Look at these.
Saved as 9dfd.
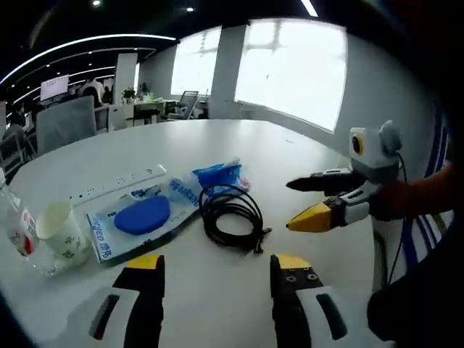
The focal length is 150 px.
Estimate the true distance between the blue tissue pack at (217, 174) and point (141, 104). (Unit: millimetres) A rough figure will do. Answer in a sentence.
Between the blue tissue pack at (217, 174) and point (141, 104), the distance is 3095 mm.

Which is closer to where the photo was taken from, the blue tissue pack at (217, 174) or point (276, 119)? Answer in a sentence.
Weighing the blue tissue pack at (217, 174) against point (276, 119) for camera distance, the nearer is the blue tissue pack at (217, 174).

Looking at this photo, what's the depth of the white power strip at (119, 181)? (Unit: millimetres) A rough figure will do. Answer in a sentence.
From the viewpoint of this photo, the white power strip at (119, 181) is 329 mm away.

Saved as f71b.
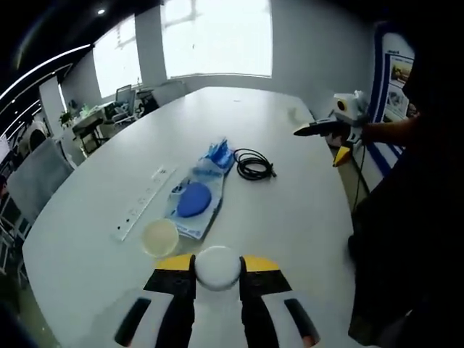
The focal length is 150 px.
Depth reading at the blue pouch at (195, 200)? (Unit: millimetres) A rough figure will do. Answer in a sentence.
Looking through the camera, the blue pouch at (195, 200) is about 383 mm away.

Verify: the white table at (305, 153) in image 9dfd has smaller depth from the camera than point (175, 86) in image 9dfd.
yep

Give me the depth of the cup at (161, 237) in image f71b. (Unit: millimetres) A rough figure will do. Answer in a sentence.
Along the camera's viewing axis, the cup at (161, 237) in image f71b is 254 mm out.

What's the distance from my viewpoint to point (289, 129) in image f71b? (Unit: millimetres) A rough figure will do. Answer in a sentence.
The camera is separated from point (289, 129) in image f71b by 676 mm.

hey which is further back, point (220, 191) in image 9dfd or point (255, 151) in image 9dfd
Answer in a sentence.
Of the two, point (220, 191) in image 9dfd and point (255, 151) in image 9dfd, the farther is point (255, 151) in image 9dfd.

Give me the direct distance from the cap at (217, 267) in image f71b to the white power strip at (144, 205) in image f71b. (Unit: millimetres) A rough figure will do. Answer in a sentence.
The distance from the cap at (217, 267) in image f71b to the white power strip at (144, 205) in image f71b is 386 mm.

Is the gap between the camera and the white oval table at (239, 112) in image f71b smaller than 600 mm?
nope

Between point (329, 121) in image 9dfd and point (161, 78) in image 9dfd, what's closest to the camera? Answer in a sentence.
Looking at point (329, 121) in image 9dfd and point (161, 78) in image 9dfd, what sits nearer the lens is point (329, 121) in image 9dfd.

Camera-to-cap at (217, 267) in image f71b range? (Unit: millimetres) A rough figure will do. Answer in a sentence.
The cap at (217, 267) in image f71b lies at roughly 90 mm from the camera.

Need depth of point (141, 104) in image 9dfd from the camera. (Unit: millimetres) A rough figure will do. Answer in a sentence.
Relative to the camera, point (141, 104) in image 9dfd sits at a depth of 2446 mm.

